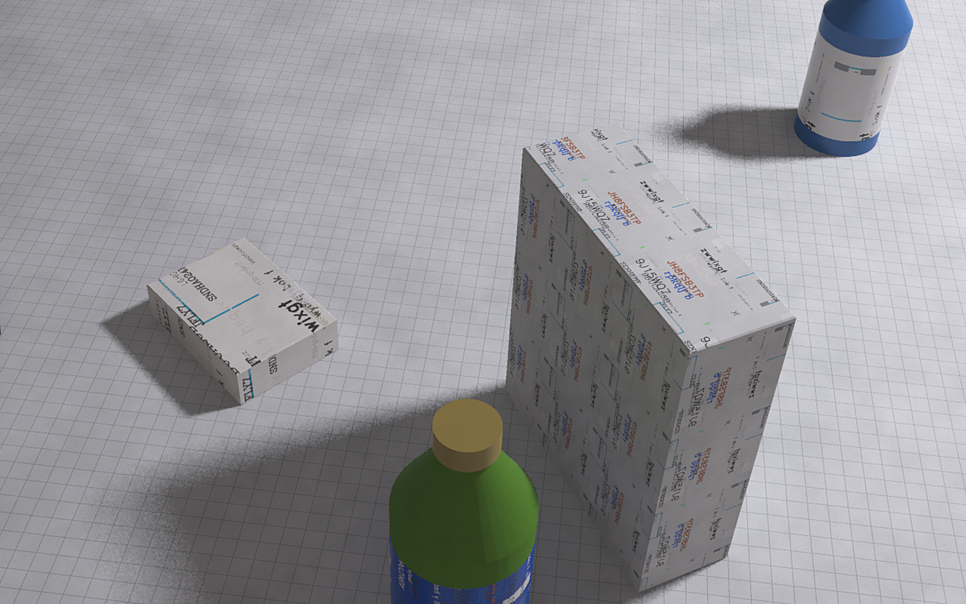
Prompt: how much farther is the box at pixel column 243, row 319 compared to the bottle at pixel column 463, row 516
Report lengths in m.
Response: The box at pixel column 243, row 319 is farther by 0.245 meters.

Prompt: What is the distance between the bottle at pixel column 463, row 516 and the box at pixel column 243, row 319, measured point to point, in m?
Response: About 0.294 meters.

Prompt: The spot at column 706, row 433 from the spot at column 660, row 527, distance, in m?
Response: About 0.068 meters, straight-line.

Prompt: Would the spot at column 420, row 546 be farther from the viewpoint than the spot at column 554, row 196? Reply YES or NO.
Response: NO

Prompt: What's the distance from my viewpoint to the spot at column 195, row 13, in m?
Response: It's 1.100 meters away.

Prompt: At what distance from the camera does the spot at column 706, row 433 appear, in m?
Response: The spot at column 706, row 433 sits about 0.607 meters away.

